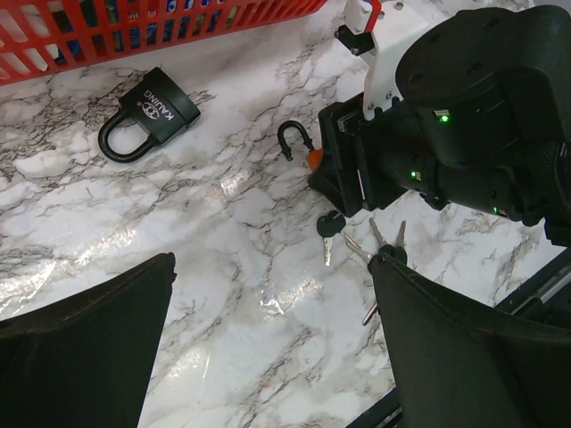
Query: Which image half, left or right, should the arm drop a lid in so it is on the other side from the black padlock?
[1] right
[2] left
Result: 1
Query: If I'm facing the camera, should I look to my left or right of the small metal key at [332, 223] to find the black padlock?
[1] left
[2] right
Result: 2
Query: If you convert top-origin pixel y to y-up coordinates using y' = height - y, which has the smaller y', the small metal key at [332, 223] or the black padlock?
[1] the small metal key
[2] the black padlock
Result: 1
